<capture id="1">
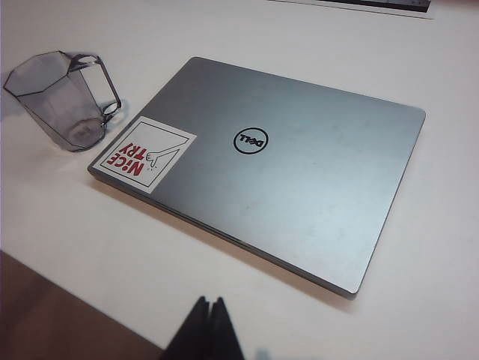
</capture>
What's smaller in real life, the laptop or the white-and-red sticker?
the white-and-red sticker

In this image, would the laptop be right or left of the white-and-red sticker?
right

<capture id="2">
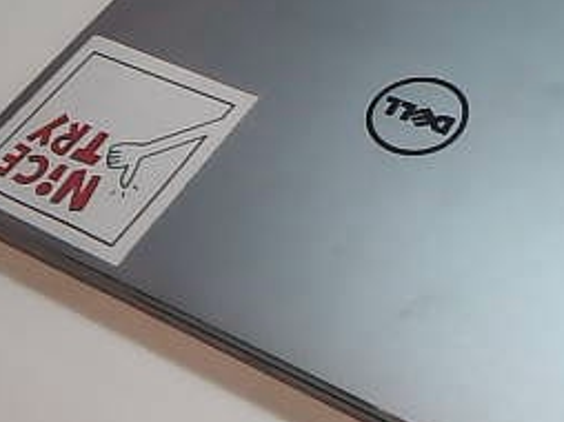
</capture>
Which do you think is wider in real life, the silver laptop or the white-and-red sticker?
the silver laptop

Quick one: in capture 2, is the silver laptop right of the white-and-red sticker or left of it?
right

